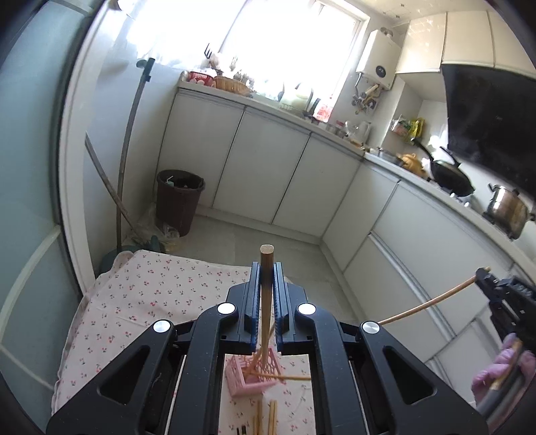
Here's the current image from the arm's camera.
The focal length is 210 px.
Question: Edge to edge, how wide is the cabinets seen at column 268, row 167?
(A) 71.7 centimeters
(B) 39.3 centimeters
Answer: B

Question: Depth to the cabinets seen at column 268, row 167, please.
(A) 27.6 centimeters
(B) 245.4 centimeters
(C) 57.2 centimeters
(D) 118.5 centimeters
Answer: D

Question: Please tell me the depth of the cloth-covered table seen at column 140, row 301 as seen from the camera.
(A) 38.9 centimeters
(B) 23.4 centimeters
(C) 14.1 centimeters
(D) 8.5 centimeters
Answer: A

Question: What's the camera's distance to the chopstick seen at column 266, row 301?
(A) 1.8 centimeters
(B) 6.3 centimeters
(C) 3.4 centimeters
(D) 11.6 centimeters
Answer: D

